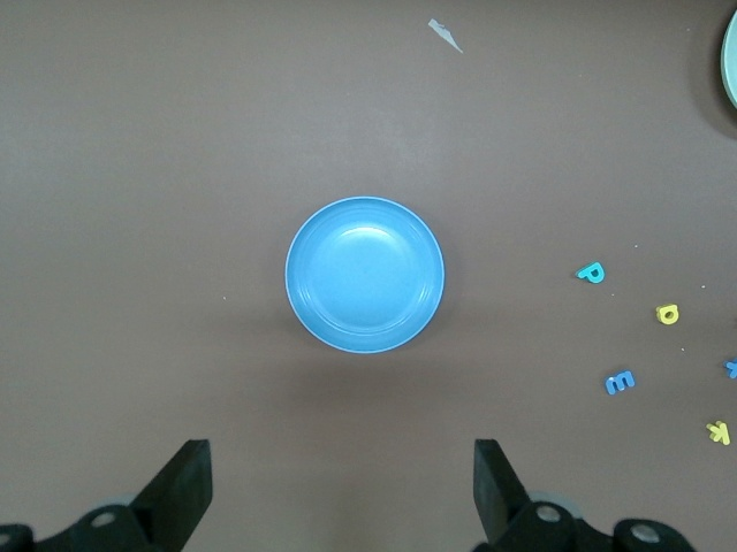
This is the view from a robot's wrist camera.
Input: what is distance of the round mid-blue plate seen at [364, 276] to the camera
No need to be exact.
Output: 57 cm.
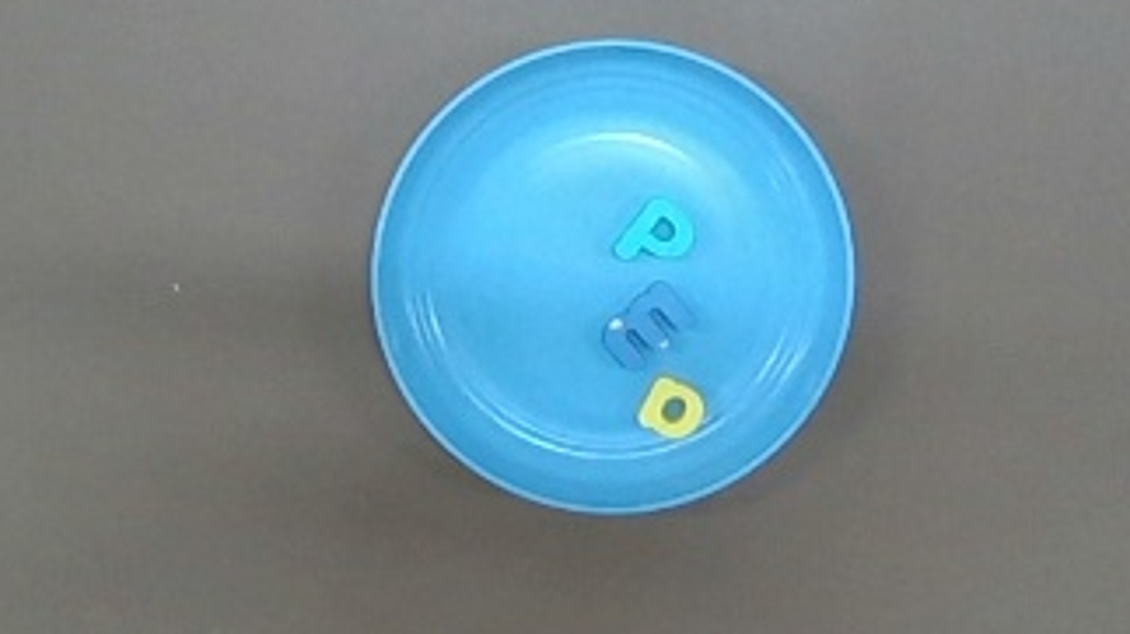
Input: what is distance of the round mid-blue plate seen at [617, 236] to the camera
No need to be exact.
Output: 57 cm.
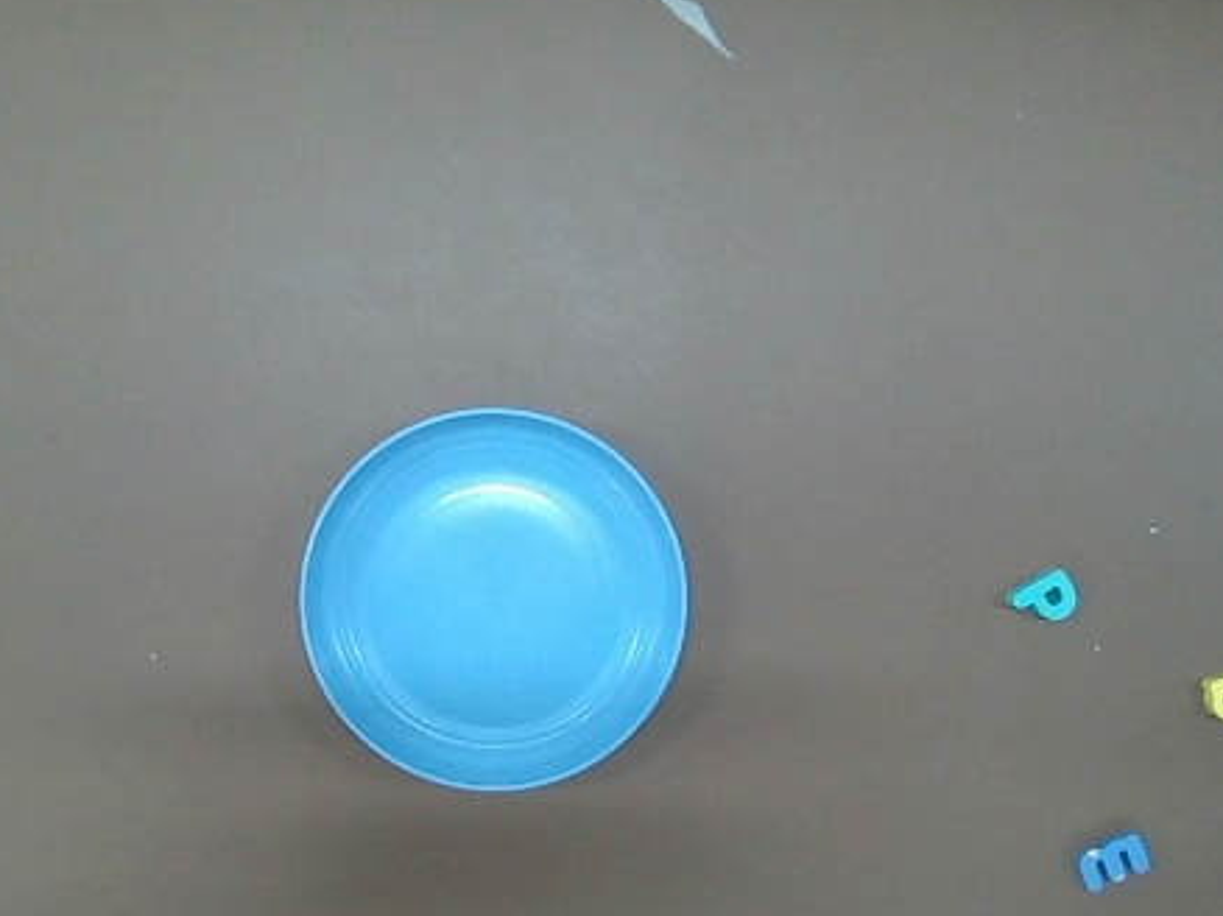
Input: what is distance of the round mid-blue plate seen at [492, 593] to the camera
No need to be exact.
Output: 57 cm.
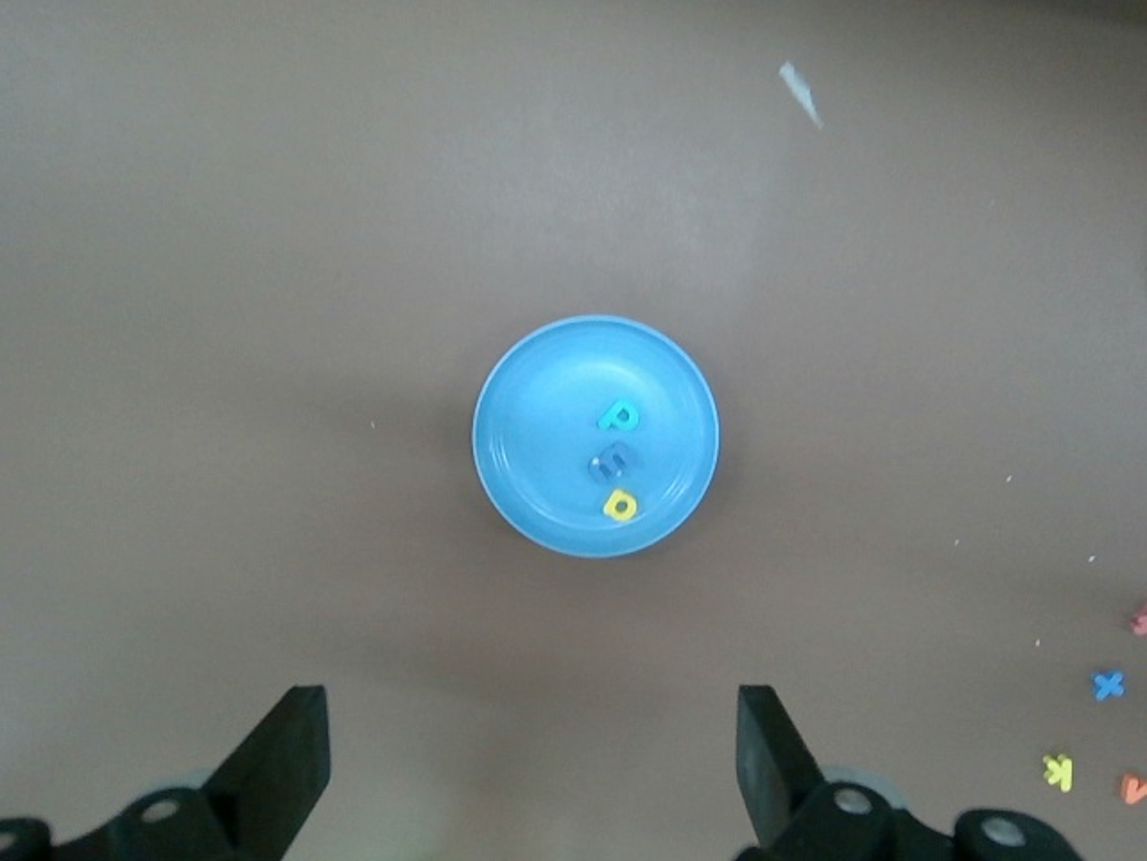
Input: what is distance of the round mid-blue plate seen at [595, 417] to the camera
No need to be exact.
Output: 57 cm.
